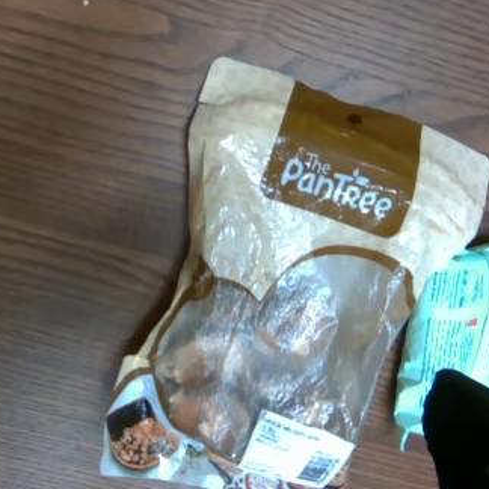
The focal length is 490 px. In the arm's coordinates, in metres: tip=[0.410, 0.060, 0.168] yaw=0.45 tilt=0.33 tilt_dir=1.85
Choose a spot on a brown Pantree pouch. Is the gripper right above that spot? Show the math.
Brown Pantree pouch: pixel (338, 192)
Going straight down, the gripper lands at: (163, 238)
Error right in the picture ≈ 0.083 m
Error up in the picture ≈ 0.029 m
Picture right, in the arm's axes = (cos(yaw), sin(yaw)) = (cos(0.45), sin(0.45)) = (0.900, 0.435)
Picture up, in the arm's axes = (-sin(yaw), cos(yaw)) = (-0.435, 0.900)
Move = error right · picture right + error up · picture up = 0.083 · (0.900, 0.435) + 0.029 · (-0.435, 0.900) = (0.062, 0.062) m
New position = tip + move = (0.410, 0.060) + (0.062, 0.062) = (0.472, 0.122) m
Length of the move = √(0.062² + 0.062²) = 0.088 m
Lined up (within 0.02 m)? 0.088 ≥ 0.02, so no
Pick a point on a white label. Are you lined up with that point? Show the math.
White label: pixel (295, 453)
Going straight down, the gripper lands at: (163, 238)
Error right in the picture ≈ 0.067 m
Error up in the picture ≈ -0.105 m
Picture right, in the arm's axes = (cos(yaw), sin(yaw)) = (cos(0.45), sin(0.45)) = (0.900, 0.435)
Picture up, in the arm's axes = (-sin(yaw), cos(yaw)) = (-0.435, 0.900)
Move = error right · picture right + error up · picture up = 0.067 · (0.900, 0.435) + (-0.105) · (-0.435, 0.900) = (0.106, -0.065) m
New position = tip + move = (0.410, 0.060) + (0.106, -0.065) = (0.516, -0.005) m
Length of the move = √(0.106² + (-0.065)²) = 0.124 m
Lined up (within 0.02 m)? 0.124 ≥ 0.02, so no
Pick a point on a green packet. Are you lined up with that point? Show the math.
Green packet: pixel (479, 328)
Going straight down, the gripper lands at: (163, 238)
Error right in the picture ≈ 0.166 m
Error up in the picture ≈ -0.042 m
Picture right, in the arm's axes = (cos(yaw), sin(yaw)) = (cos(0.45), sin(0.45)) = (0.900, 0.435)
Picture up, in the arm's axes = (-sin(yaw), cos(yaw)) = (-0.435, 0.900)
Move = error right · picture right + error up · picture up = 0.166 · (0.900, 0.435) + (-0.042) · (-0.435, 0.900) = (0.168, 0.034) m
New position = tip + move = (0.410, 0.060) + (0.168, 0.034) = (0.578, 0.094) m
Length of the move = √(0.168² + 0.034²) = 0.171 m
Lined up (within 0.02 m)? 0.171 ≥ 0.02, so no
